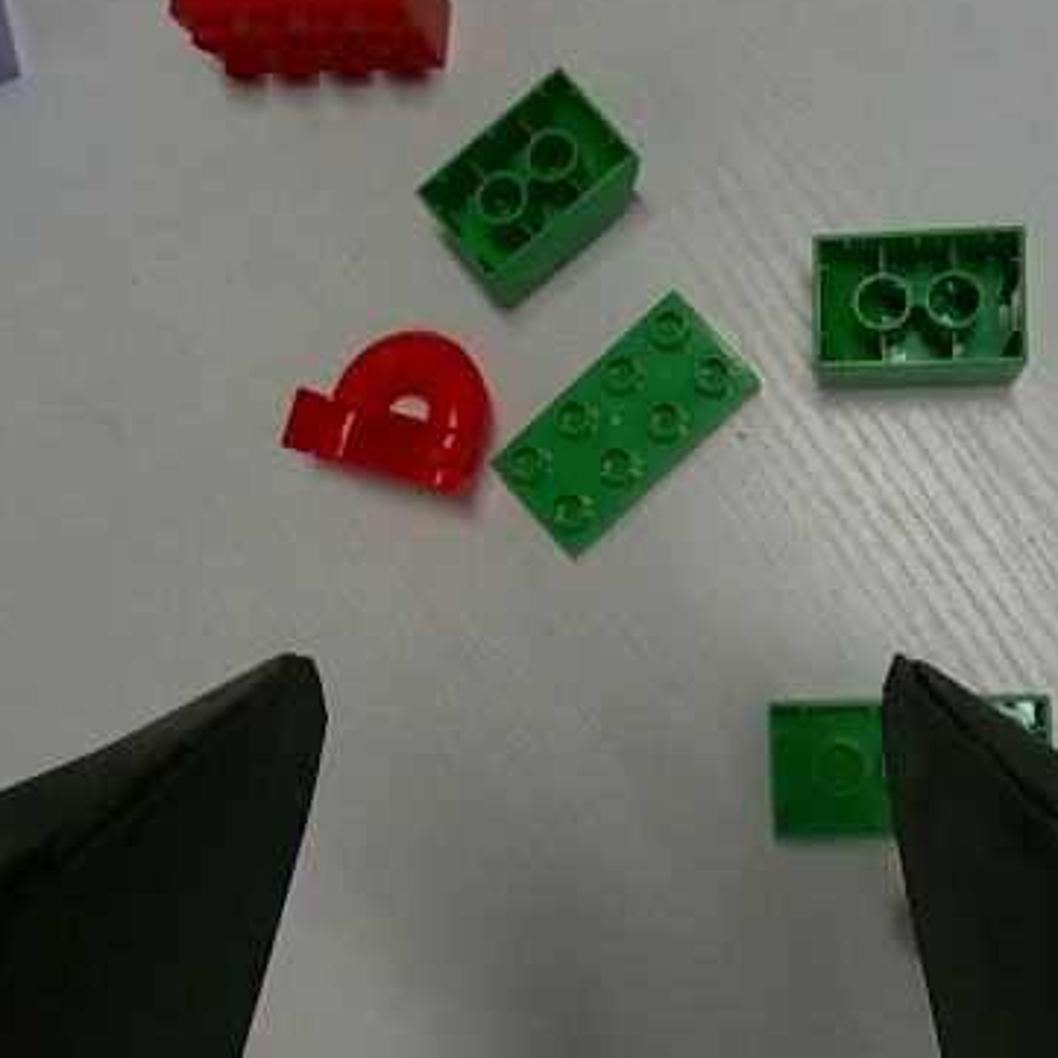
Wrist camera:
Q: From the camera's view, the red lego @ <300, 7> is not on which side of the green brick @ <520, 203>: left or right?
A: right
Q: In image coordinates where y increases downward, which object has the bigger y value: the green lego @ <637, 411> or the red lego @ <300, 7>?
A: the green lego
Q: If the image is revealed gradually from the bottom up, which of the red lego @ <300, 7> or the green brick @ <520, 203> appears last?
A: the red lego
